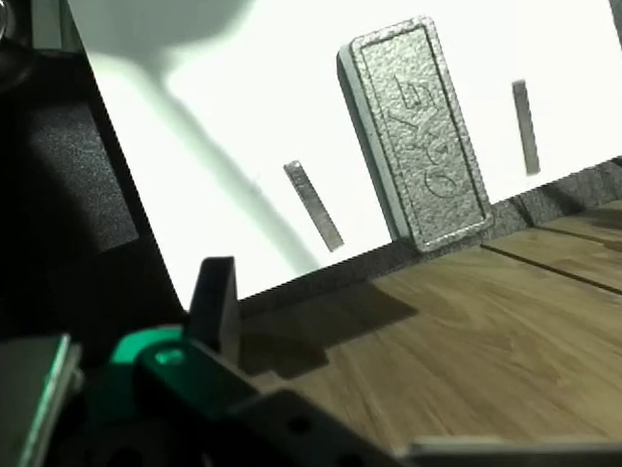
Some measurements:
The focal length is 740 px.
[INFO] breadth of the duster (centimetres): 6.1
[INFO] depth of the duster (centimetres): 42.8
